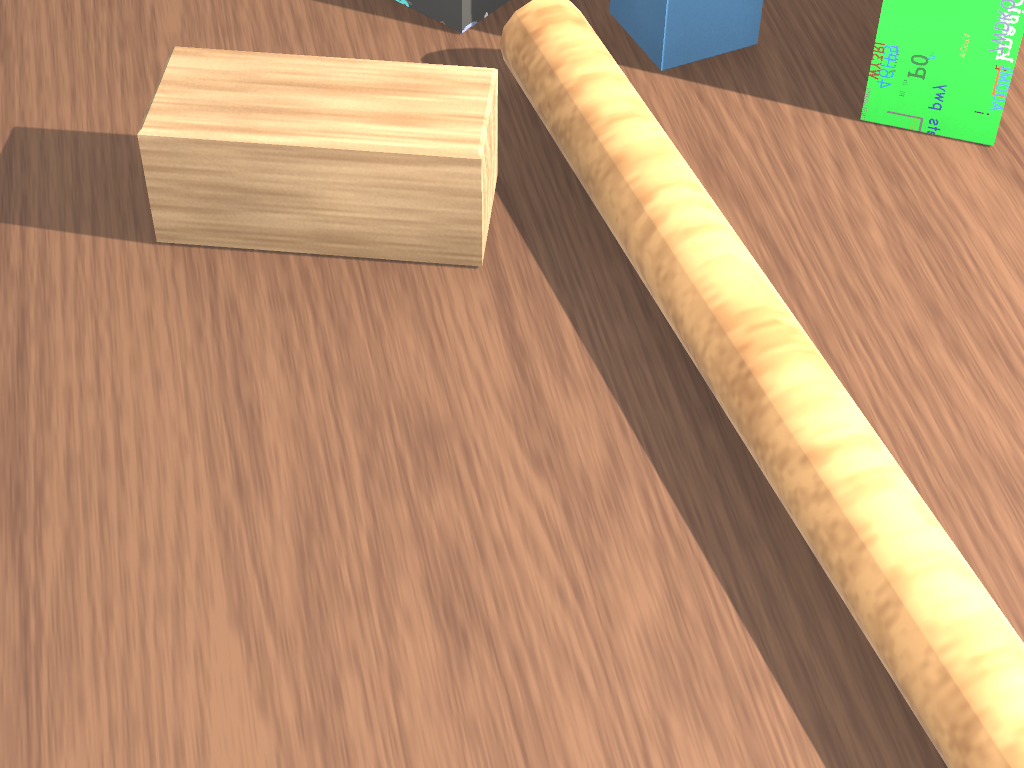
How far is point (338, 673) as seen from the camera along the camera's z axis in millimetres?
351

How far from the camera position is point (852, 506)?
35.2 cm

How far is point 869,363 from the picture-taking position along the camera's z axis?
16.29 inches

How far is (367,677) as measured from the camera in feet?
1.151

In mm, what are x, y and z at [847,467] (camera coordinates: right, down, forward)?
(69, 17, 357)

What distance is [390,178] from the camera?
41.7 centimetres

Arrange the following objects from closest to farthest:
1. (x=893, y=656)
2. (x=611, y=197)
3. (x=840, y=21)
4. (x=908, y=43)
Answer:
1. (x=893, y=656)
2. (x=611, y=197)
3. (x=908, y=43)
4. (x=840, y=21)

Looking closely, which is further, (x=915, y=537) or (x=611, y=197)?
(x=611, y=197)

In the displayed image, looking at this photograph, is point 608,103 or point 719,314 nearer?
point 719,314

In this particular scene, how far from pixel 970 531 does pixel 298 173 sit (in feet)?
0.580

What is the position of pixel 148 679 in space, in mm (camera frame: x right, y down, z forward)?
(-73, 59, 350)

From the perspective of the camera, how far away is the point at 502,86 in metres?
0.488

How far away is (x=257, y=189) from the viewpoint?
1.390 feet

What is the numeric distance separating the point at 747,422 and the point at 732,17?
158mm

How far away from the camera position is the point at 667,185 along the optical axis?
41.9 cm

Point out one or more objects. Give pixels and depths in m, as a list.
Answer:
- block [322,155]: 0.414 m

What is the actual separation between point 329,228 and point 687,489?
0.113 m

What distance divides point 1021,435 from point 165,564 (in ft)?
0.637
